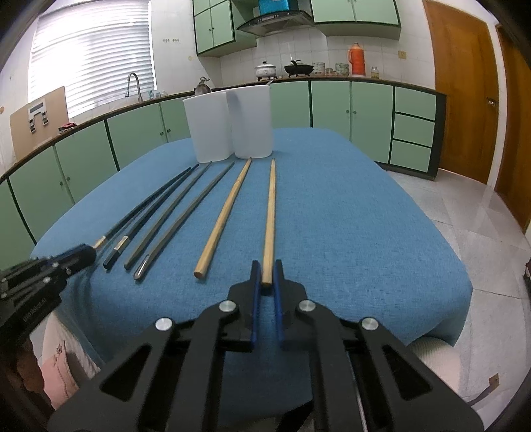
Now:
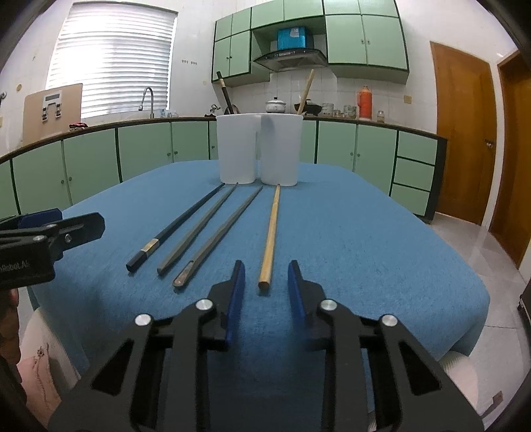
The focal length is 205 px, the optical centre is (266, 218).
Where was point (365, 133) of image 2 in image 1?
[359, 90]
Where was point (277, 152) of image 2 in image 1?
[246, 125]
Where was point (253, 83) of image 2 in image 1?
[240, 50]
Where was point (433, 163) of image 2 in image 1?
[433, 119]
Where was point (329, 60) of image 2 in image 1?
[316, 20]
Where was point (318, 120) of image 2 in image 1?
[309, 80]
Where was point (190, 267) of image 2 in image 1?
[147, 260]
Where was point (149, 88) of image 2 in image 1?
[133, 73]
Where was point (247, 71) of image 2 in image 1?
[231, 40]
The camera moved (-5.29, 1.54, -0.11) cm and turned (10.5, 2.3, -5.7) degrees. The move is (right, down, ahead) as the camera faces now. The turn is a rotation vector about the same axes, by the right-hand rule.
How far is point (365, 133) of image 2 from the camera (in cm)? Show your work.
Match in image 1: (359, 90)
Lens distortion: too large to triangulate
Estimated depth ≈ 148.1 cm
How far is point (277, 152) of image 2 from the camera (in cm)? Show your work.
Match in image 1: (246, 125)
Lens distortion: too large to triangulate
Estimated depth ≈ 32.9 cm
